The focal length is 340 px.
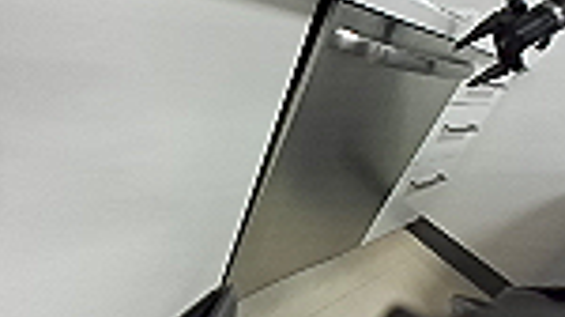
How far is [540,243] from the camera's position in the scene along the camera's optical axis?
1.302 meters

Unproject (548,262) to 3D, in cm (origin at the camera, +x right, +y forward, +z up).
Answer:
(100.9, 129.3, -39.4)

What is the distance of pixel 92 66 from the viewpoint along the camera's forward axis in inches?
14.90

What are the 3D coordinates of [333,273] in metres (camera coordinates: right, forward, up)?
(0.183, 1.238, -0.415)

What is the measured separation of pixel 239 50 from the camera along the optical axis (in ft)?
1.517

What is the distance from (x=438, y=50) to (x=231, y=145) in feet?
1.724

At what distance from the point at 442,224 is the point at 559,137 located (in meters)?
0.567

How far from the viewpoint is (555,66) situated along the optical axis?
46.77 inches

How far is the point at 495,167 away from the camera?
4.481 feet

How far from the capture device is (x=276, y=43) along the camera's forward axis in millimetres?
491

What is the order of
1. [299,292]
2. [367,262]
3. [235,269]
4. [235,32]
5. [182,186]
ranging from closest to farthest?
[235,32] < [182,186] < [235,269] < [299,292] < [367,262]

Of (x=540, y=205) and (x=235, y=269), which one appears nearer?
(x=235, y=269)

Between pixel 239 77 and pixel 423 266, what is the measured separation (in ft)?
4.303

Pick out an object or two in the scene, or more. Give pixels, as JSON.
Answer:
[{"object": "steel dishwasher", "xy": [348, 167]}]

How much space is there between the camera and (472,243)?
4.822 ft

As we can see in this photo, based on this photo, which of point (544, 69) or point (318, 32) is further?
point (544, 69)

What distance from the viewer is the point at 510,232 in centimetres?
136.6

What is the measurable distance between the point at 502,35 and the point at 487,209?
1.005m
